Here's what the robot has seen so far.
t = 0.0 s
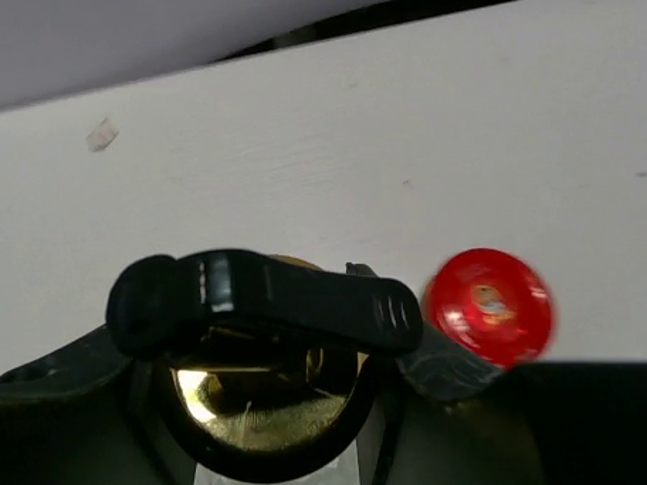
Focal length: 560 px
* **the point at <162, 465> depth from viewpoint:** 9.6 centimetres
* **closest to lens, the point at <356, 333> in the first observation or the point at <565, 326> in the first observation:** the point at <356, 333> in the first observation
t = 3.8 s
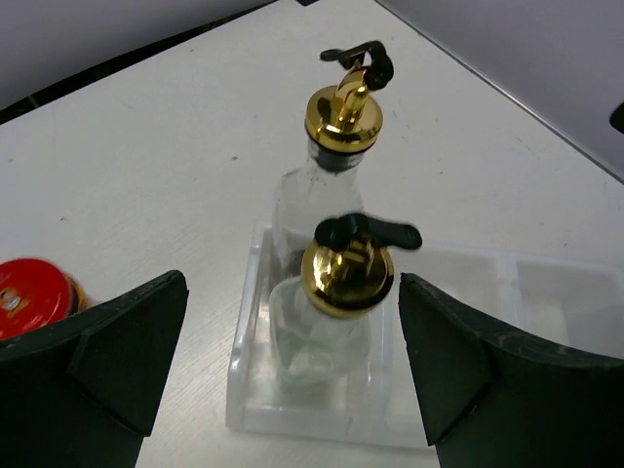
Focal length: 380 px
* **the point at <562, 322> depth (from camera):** 42.0 centimetres
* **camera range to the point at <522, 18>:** 56.2 centimetres
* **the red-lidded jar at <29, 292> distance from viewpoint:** 25.5 centimetres
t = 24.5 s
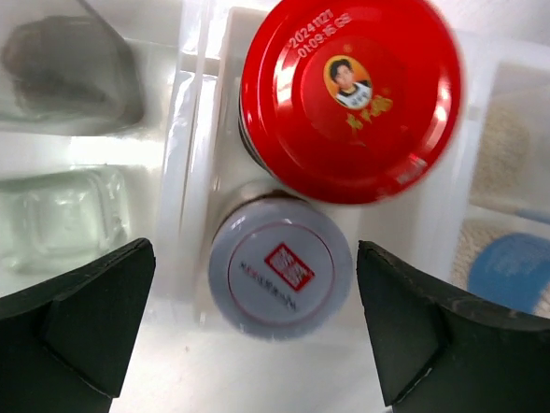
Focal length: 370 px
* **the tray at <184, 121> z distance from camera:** 15.8 centimetres
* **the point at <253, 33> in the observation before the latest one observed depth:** 58.5 centimetres
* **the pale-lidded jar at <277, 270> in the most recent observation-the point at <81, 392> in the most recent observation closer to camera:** the point at <81, 392> in the most recent observation
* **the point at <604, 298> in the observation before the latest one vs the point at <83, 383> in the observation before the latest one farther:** the point at <604, 298> in the observation before the latest one
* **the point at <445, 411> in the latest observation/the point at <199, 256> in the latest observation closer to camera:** the point at <445, 411> in the latest observation
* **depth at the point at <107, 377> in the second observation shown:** 9.2 centimetres
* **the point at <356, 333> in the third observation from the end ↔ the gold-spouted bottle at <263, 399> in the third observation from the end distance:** 2.9 centimetres
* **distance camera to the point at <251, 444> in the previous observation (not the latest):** 34.6 centimetres
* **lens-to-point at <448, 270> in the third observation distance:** 17.9 centimetres
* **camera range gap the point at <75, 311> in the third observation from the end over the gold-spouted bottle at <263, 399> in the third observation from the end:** 31.0 centimetres
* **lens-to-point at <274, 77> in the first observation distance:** 50.5 centimetres
